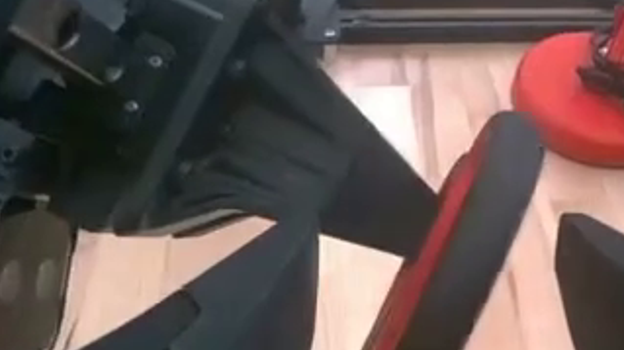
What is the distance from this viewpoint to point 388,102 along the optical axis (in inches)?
21.39

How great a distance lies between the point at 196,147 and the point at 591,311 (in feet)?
0.305

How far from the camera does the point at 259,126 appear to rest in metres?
0.161

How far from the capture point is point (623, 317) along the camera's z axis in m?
0.081

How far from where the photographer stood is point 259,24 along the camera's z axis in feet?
0.485

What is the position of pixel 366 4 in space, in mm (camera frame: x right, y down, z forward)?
(54, -165, 608)

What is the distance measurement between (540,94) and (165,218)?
43.2cm

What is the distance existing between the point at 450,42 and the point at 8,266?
0.501 m

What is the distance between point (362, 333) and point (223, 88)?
292mm

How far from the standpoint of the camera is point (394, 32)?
58.9 centimetres

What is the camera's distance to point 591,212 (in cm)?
46.2

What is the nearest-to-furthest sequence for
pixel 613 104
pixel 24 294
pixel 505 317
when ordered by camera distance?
pixel 24 294 → pixel 505 317 → pixel 613 104

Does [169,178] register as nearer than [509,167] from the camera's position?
No

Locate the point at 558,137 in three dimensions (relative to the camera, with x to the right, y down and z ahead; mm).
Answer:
(198, -30, 492)

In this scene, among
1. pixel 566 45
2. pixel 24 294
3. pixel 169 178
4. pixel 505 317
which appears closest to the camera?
pixel 169 178

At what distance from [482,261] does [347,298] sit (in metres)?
0.334

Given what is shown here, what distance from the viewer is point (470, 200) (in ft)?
0.336

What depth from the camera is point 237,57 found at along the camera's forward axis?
0.147 m

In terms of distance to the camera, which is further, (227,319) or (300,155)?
(300,155)

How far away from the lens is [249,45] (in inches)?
5.86

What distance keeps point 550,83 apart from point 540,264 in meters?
0.167

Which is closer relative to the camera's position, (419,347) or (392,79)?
(419,347)

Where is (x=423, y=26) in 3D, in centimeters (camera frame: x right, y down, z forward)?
(10.6, -14.0, 58.7)
